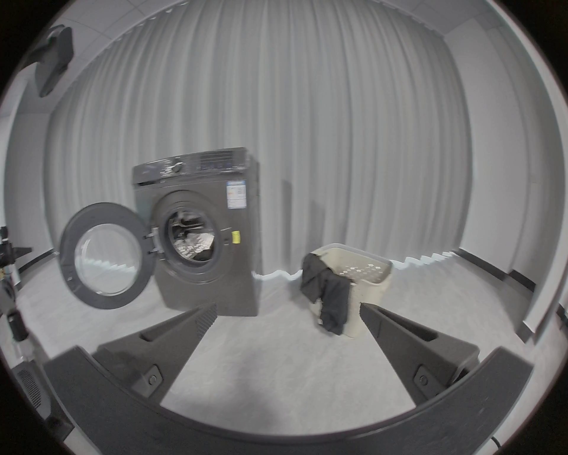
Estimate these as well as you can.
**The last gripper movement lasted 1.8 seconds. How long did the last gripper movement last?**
1.8 seconds

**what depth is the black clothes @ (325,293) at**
About 63.5 centimetres

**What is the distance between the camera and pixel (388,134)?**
About 86.2 centimetres

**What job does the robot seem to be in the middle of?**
It seems to be doing laundry, moving clothes between the basket and the washing machine.

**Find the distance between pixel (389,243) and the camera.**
About 110.6 centimetres

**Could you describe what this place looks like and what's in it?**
A dark front-loading washing machine stands with its round door open in front of a long pale curtain. Beside it on the light floor is a pale laundry basket with dark clothing hanging over its edge. Two dark gripper jaws reach in from the bottom of the view.

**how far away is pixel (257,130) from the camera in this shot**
About 86.0 centimetres

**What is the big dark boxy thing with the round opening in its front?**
A washing machine

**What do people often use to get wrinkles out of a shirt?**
An iron

